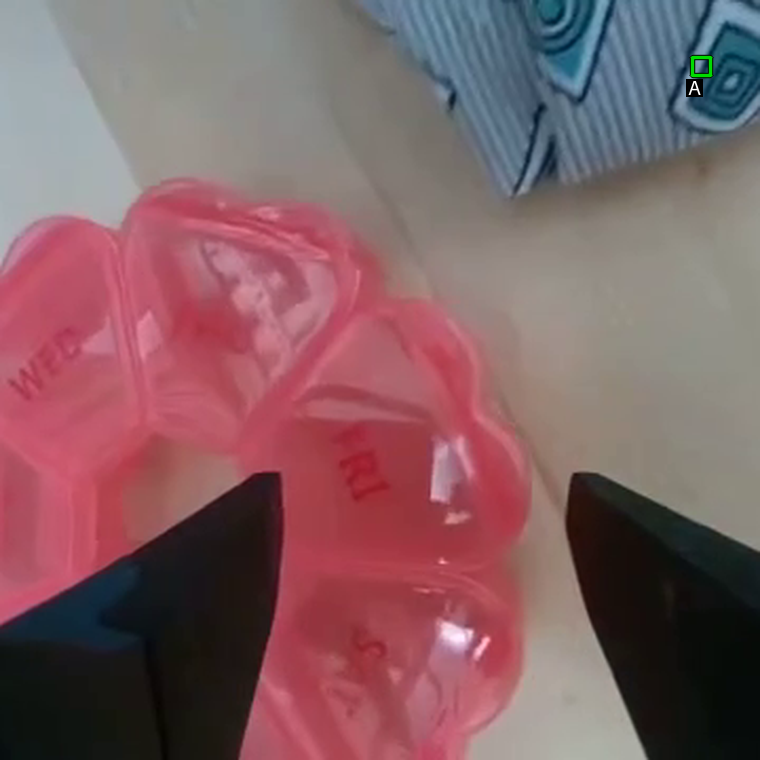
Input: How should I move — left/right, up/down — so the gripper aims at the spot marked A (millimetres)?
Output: right: 35 mm, up: 65 mm
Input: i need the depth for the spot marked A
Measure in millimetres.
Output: around 92 mm
